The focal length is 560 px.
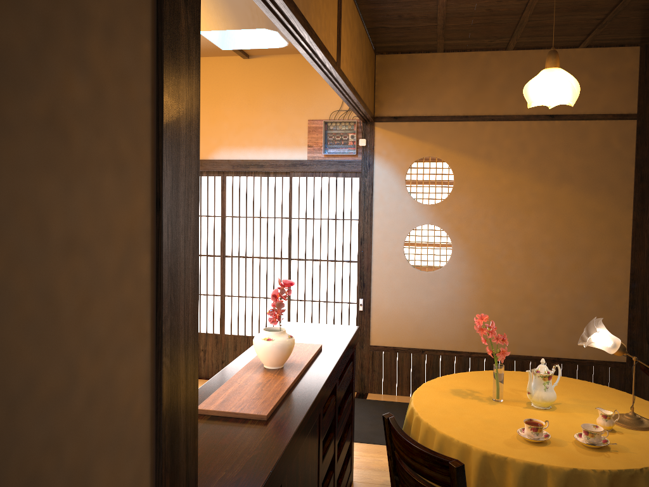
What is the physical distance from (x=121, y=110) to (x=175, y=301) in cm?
42

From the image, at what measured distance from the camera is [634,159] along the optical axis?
460cm

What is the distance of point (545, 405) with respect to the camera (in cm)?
287

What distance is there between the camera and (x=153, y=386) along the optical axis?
115 centimetres

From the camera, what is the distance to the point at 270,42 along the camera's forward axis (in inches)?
147

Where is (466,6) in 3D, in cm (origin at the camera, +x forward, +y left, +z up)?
(373, -94, 147)

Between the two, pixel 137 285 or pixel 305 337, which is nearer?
pixel 137 285

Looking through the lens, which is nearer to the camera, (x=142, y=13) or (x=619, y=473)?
(x=142, y=13)

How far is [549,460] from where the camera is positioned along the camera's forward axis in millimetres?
2305

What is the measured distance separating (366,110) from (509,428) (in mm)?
2594

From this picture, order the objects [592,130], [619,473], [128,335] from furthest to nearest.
[592,130] → [619,473] → [128,335]

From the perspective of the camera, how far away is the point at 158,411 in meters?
1.16

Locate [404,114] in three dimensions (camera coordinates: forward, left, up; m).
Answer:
(4.94, -0.70, 0.99)

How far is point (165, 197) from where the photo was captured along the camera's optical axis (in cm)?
114

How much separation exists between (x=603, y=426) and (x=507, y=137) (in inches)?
109

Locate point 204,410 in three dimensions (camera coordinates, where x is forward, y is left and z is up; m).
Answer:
(2.01, 0.43, -0.66)

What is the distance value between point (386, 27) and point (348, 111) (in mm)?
964

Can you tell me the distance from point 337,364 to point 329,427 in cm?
35

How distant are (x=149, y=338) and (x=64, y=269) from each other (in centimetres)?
31

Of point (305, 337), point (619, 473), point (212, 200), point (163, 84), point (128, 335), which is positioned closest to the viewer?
point (128, 335)

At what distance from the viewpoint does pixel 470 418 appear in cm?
274

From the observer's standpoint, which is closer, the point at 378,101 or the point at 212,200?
the point at 378,101

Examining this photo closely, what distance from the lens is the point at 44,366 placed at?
820 millimetres
